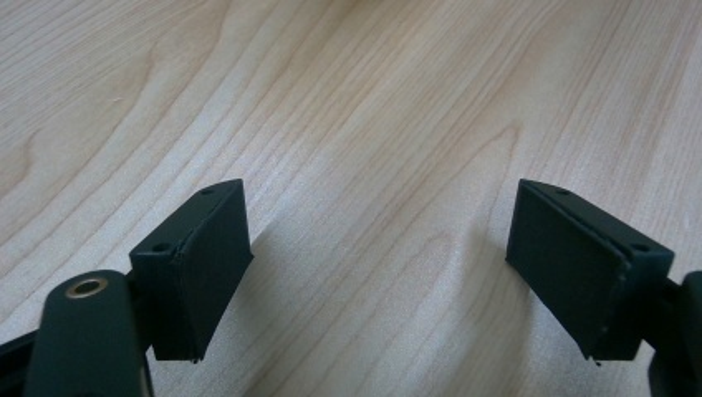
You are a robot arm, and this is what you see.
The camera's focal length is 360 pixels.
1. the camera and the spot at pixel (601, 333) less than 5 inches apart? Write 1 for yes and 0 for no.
1
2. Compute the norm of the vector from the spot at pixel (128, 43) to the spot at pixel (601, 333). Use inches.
7.0
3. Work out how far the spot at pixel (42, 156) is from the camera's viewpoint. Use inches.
4.6
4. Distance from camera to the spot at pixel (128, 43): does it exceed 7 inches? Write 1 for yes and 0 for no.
0
